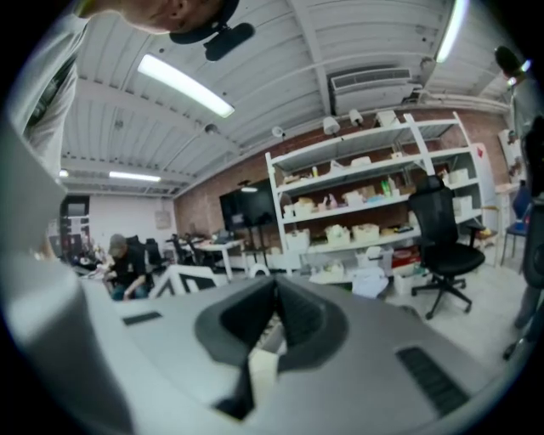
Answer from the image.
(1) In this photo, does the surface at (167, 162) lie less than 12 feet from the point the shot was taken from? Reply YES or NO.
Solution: YES.
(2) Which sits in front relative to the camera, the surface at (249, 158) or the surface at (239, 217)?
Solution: The surface at (239, 217).
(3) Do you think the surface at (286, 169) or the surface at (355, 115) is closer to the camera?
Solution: The surface at (355, 115).
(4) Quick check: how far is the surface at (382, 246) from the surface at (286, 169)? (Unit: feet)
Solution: 5.8 feet.
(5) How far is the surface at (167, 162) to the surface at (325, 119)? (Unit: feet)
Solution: 10.9 feet.
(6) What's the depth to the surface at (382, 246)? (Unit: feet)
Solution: 4.1 feet.
